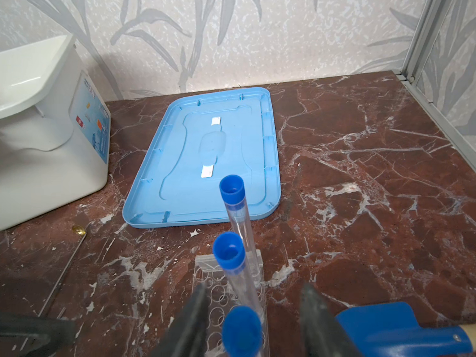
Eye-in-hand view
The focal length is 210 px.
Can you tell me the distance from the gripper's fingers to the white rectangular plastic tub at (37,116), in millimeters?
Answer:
Measured at the fingertips, my distance to the white rectangular plastic tub is 340 mm.
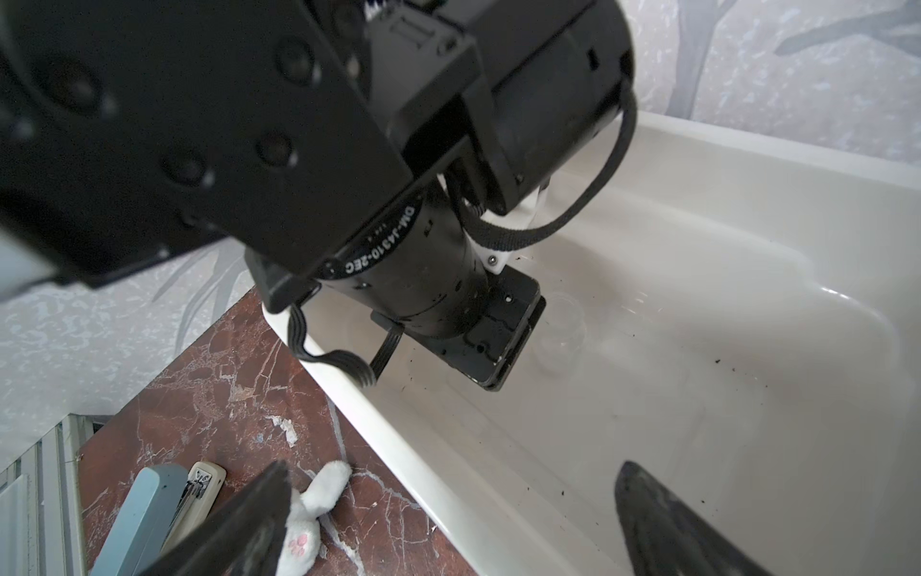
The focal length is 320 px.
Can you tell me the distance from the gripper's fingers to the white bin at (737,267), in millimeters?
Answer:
Measured at the fingertips, my distance to the white bin is 238 mm.
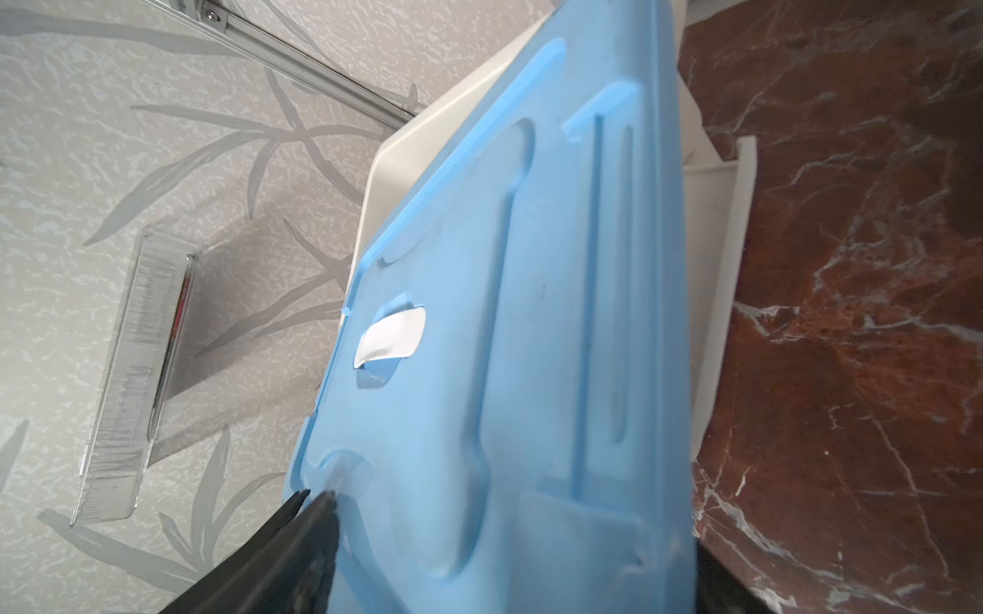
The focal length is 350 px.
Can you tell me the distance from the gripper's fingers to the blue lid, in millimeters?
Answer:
Measured at the fingertips, my distance to the blue lid is 16 mm.
